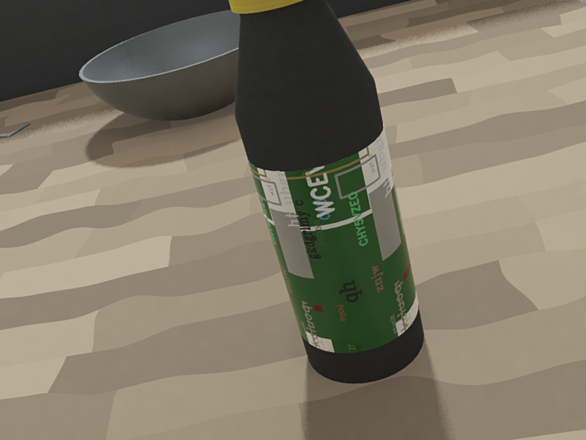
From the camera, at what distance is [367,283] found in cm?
23.3

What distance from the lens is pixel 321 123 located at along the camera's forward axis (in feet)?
0.672

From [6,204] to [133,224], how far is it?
0.138 m

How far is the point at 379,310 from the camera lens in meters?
0.240

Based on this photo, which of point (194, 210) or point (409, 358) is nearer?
point (409, 358)

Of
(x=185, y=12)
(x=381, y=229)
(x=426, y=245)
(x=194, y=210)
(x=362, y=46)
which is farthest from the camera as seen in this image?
(x=185, y=12)

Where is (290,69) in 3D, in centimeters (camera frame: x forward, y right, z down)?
(20.2, -0.1, -4.4)

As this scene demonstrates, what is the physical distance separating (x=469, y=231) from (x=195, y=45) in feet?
1.334

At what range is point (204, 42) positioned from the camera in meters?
0.649

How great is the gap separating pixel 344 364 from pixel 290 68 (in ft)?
0.360

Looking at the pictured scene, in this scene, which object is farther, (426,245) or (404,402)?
(426,245)

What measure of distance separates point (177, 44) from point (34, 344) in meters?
0.390

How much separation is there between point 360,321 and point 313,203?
0.161 ft

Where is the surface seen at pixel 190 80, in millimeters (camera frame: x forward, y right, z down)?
(504, -74, -102)

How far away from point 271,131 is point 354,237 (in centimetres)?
4.5

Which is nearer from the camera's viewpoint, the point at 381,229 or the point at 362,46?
the point at 381,229

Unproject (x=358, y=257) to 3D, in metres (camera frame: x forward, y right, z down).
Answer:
(0.228, 0.022, 0.012)

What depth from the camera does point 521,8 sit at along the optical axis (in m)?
0.606

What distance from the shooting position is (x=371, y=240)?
22.7 cm

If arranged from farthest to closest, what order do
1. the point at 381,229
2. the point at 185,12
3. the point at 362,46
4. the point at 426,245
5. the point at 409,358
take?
the point at 185,12, the point at 362,46, the point at 426,245, the point at 409,358, the point at 381,229

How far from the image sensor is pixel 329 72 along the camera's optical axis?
0.669 ft

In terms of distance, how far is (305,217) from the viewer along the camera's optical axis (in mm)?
221

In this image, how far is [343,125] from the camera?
0.208m
